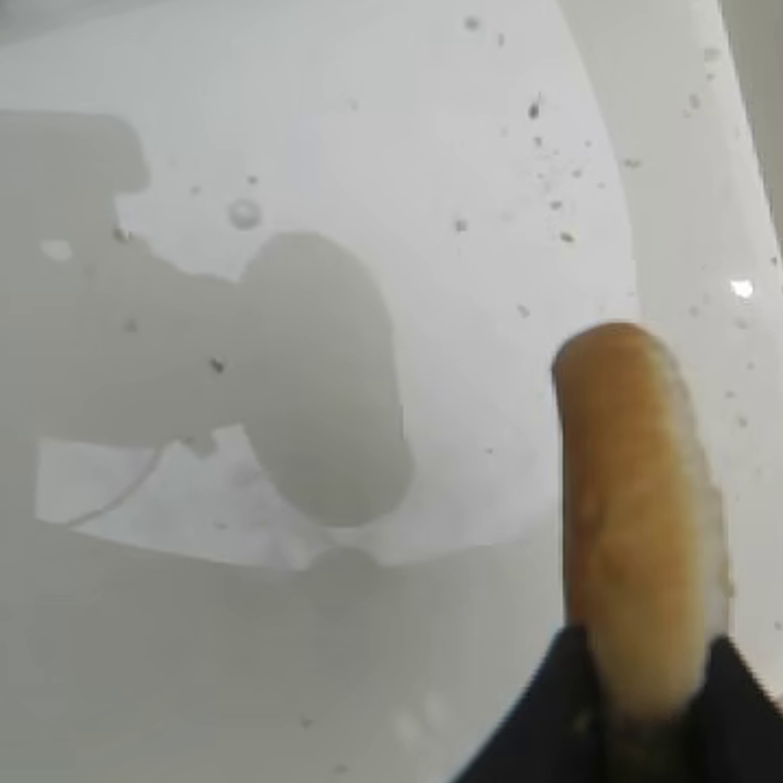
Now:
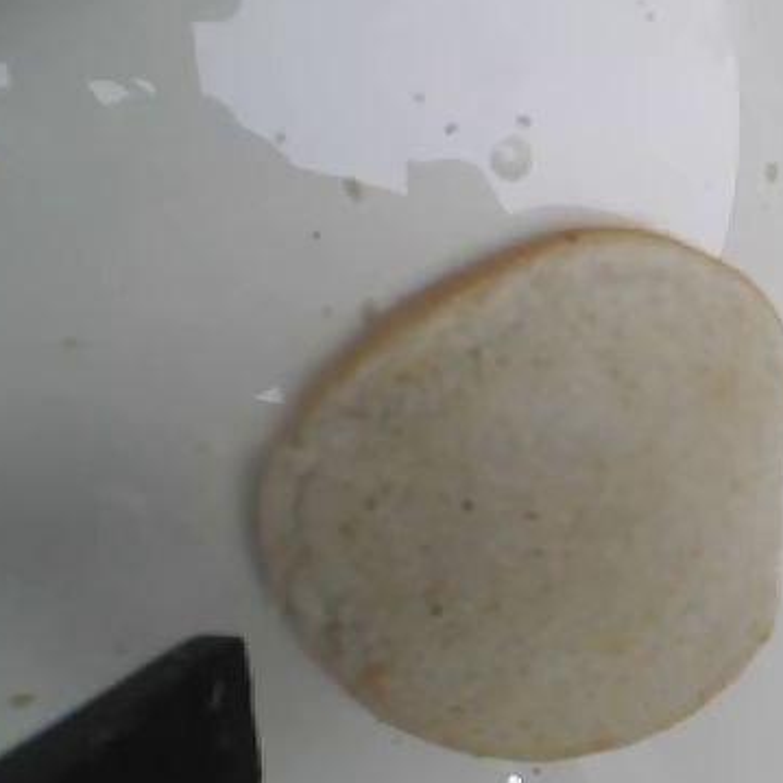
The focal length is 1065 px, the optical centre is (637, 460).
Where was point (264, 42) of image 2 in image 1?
[41, 128]
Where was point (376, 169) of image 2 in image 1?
[132, 218]
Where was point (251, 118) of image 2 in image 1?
[32, 182]
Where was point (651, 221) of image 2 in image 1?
[362, 260]
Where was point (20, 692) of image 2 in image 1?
out of view
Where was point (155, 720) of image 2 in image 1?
on the gripper
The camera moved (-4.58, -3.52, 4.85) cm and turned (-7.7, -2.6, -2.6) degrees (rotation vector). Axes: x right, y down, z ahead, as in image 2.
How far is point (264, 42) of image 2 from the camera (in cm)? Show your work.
In image 1: (41, 128)
Lens distortion: small
With the camera's turn undone = (41, 128) rotated by (7.7, 2.6, 2.6) degrees = (92, -54)
Shift in x = 92 - 264 = -172 px
Pixels from centre = 92 - 637 = -545 px
Depth = (focal length * move right - pixels from centre * move ahead) / shift = (1065 * (-4.58) - (-545) * 4.85) / (-172) = (-4877.7 - (-2643.25)) / (-172) = -2234.45 / (-172) = 13.0 cm
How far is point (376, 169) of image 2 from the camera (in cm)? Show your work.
In image 1: (132, 218)
Lens distortion: small
With the camera's turn undone = (132, 218) rotated by (7.7, 2.6, 2.6) degrees = (185, 46)
Shift in x = 185 - 376 = -191 px
Pixels from centre = 185 - 637 = -452 px
Depth = (focal length * move right - pixels from centre * move ahead) / shift = (1065 * (-4.58) - (-452) * 4.85) / (-191) = (-4877.7 - (-2192.2)) / (-191) = -2685.5 / (-191) = 14.1 cm
